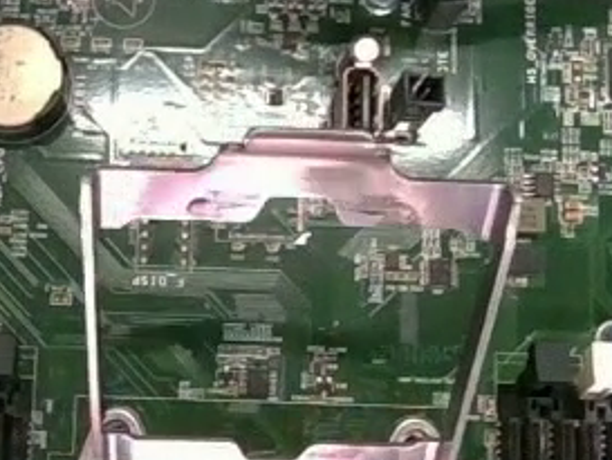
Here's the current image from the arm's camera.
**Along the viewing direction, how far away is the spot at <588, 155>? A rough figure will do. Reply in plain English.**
From the look of it, the spot at <588, 155> is 18 cm from the camera.

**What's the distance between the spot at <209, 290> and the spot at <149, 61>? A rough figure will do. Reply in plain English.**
A string stretched from the spot at <209, 290> to the spot at <149, 61> would measure 5 cm.

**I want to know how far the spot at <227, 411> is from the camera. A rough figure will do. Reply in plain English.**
From the look of it, the spot at <227, 411> is 16 cm from the camera.

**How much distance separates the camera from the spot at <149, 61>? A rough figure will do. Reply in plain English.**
The spot at <149, 61> appears at a camera distance of 18 cm.

